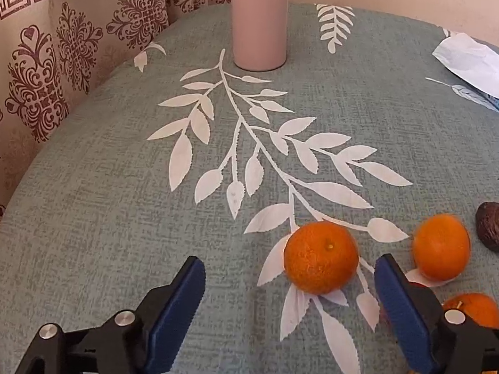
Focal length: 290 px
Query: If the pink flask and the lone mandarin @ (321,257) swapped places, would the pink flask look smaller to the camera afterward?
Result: No.
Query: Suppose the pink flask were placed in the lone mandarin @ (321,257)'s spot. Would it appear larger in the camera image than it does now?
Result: Yes.
